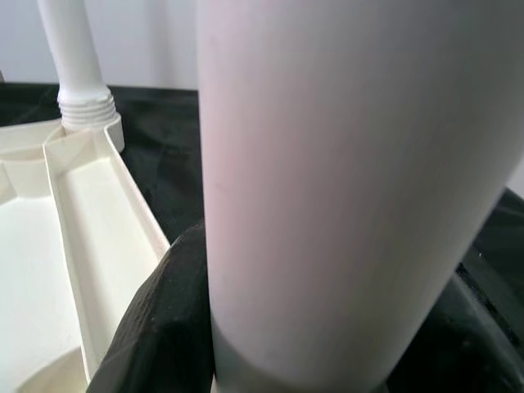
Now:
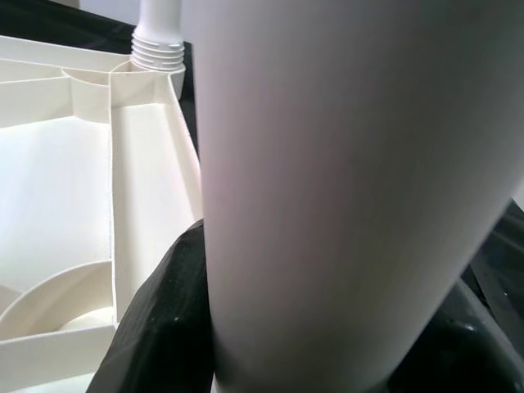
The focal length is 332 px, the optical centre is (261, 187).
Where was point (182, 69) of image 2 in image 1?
[118, 118]
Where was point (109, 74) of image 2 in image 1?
[43, 146]
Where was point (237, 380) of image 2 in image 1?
on the gripper
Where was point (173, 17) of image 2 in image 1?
[93, 72]
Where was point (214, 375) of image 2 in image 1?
on the gripper
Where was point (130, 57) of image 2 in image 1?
[61, 122]
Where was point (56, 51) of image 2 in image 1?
out of view
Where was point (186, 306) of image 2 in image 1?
on the gripper
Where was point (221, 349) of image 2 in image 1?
on the gripper
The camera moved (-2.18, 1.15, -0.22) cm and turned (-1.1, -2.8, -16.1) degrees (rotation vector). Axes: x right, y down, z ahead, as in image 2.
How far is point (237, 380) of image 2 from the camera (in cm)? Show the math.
Same point in image 1: it moves with the camera, so can't triangulate
Depth by eye ≈ 6.1 cm
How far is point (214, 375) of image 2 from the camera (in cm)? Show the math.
Same point in image 1: it moves with the camera, so can't triangulate
Depth by eye ≈ 6.5 cm
